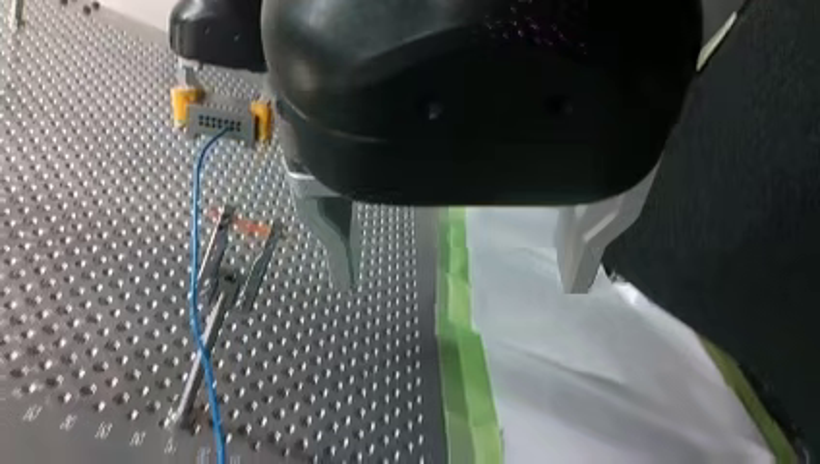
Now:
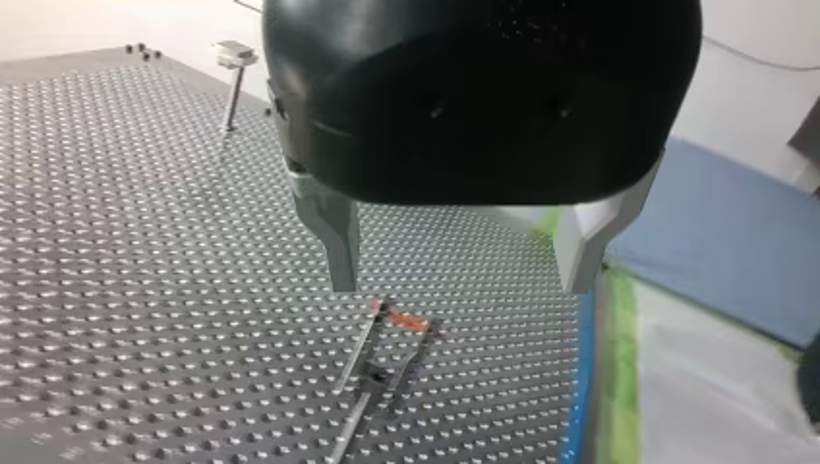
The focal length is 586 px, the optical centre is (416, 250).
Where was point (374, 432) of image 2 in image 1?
[233, 325]
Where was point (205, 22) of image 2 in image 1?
out of view
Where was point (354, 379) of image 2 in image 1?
[206, 283]
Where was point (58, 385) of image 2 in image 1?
out of view
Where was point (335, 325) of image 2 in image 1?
[178, 232]
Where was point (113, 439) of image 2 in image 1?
out of view
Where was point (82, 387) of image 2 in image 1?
out of view
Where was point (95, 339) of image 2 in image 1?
out of view
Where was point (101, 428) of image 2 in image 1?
out of view
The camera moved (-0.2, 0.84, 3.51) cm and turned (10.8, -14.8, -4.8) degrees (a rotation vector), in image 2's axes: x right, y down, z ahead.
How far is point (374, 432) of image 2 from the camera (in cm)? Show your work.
Match in image 1: (233, 325)
Lens distortion: small
With the camera's turn undone = (233, 325) rotated by (-10.8, 14.8, 4.8) degrees = (376, 426)
Shift in y = 426 - 432 = -6 px, too small to triangulate
Estimated depth ~ 43.3 cm
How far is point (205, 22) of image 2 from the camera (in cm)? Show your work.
Match in image 1: out of view, so can't triangulate
Estimated depth ~ 136.8 cm
